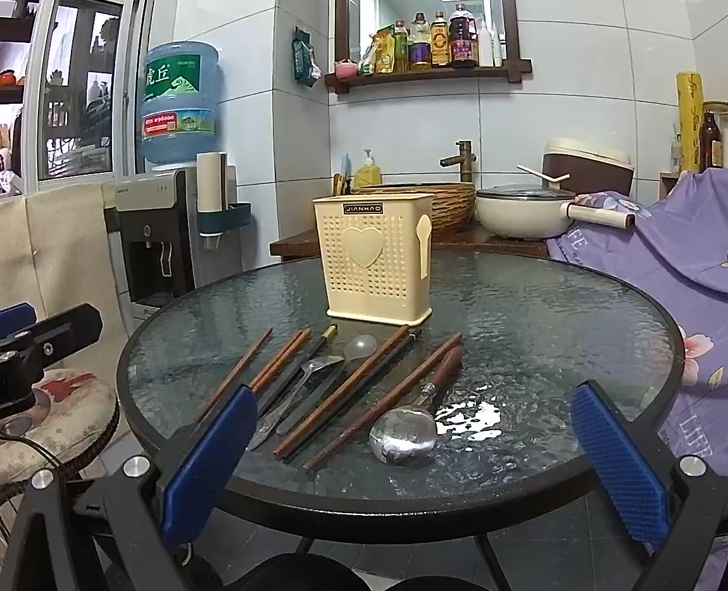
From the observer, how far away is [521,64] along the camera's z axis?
1.09 metres

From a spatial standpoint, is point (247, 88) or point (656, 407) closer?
point (656, 407)

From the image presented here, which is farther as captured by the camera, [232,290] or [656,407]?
[232,290]

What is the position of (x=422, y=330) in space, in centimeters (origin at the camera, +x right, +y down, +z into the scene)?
(7.0, 4.2, 46.3)

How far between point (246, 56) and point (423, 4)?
70.8 cm

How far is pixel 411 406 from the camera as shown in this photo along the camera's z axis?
28.1cm

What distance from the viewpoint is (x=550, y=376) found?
329mm

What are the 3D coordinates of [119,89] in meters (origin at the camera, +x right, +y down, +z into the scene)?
(-0.885, -0.688, 1.027)

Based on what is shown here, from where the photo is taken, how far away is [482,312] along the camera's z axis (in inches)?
19.90

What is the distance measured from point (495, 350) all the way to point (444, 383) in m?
0.09

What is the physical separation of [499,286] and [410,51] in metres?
1.03

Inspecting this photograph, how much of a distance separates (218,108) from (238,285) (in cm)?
79.8

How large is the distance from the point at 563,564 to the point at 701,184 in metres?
1.09

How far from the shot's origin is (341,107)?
1421 millimetres

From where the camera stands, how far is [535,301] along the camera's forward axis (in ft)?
1.72

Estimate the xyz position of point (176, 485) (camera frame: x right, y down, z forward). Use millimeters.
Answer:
(-41, 40, 69)

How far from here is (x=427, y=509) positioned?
0.651 ft

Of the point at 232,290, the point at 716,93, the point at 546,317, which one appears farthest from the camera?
the point at 716,93

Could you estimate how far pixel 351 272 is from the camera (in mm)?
492

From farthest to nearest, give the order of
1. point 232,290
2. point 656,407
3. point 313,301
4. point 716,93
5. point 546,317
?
point 716,93, point 232,290, point 313,301, point 546,317, point 656,407

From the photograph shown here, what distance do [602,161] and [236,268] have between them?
1.22 meters

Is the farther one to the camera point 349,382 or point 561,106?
point 561,106

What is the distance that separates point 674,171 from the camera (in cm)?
101.5
